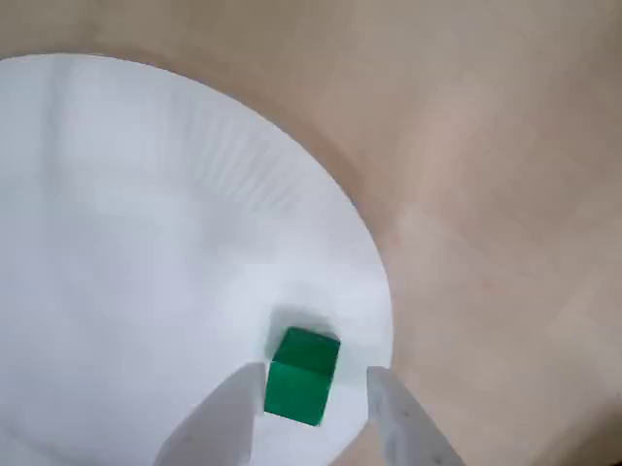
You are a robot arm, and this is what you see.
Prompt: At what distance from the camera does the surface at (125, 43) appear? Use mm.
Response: It's about 100 mm away.

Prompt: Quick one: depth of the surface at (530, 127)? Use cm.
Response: The depth is 12.1 cm.

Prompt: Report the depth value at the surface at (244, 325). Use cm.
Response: I'd estimate 13.5 cm.

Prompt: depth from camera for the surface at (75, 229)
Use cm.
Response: Maybe 11.4 cm.

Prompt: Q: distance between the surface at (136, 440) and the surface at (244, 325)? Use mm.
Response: roughly 72 mm

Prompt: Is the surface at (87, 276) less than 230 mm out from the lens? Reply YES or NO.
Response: YES

